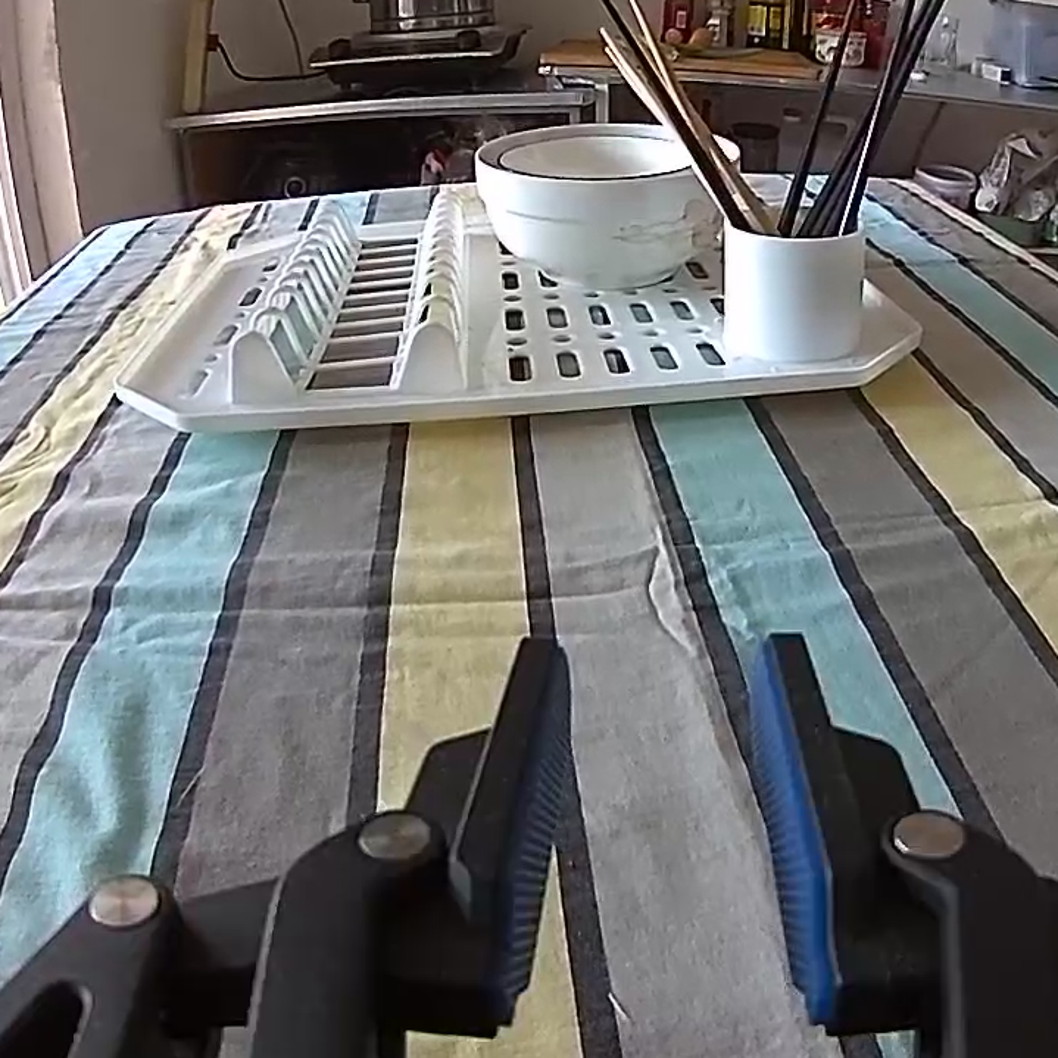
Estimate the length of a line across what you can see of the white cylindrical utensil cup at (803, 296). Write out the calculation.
True size ≈ 6.5 cm
Opposite edges: (725, 294), (862, 299)
Size in pixels = sqrt((862 - 725)^2 + (299 - 294)^2) = 137 px
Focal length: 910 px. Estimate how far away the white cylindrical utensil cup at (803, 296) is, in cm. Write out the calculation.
Distance = focal length * true size / size in pixels = 910 * 6.5 / 137 = 43.2 cm
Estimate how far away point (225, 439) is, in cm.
37.1
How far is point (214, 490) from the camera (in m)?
0.333
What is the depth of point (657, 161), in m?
0.547
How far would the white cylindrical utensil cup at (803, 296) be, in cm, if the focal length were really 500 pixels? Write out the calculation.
Distance = focal length * true size / size in pixels = 500 * 6.5 / 137 = 23.7 cm
